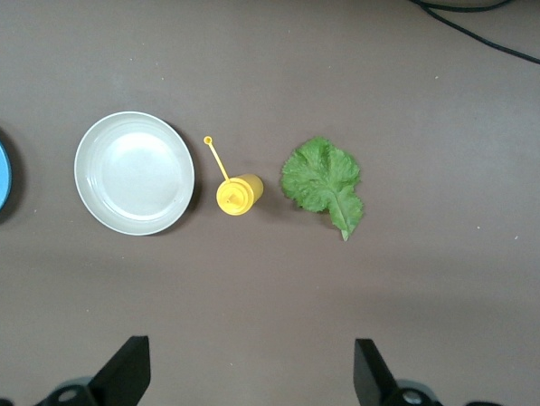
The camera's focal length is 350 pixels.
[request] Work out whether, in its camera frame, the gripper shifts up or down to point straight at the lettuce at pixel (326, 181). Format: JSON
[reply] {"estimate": "up"}
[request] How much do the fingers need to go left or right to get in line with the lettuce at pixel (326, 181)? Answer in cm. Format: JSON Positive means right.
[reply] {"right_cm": 9.2}
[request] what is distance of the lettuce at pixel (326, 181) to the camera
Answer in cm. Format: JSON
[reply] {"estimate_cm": 55.9}
